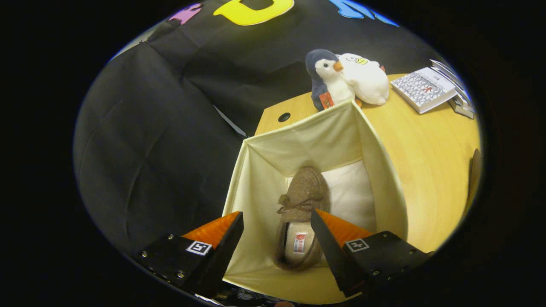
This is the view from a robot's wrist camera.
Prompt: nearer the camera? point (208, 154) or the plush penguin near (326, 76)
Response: the plush penguin near (326, 76)

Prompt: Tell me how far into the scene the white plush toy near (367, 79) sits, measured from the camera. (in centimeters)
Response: 23.9 centimeters

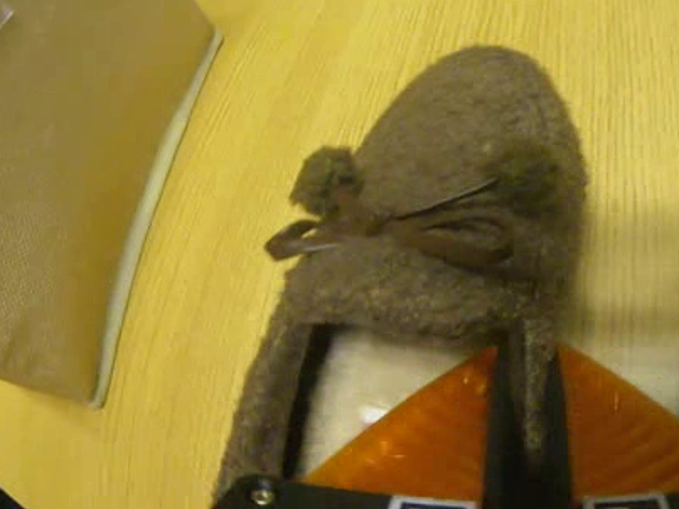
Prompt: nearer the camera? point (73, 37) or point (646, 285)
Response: point (646, 285)

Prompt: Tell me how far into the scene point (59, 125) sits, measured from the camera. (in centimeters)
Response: 23.6 centimeters

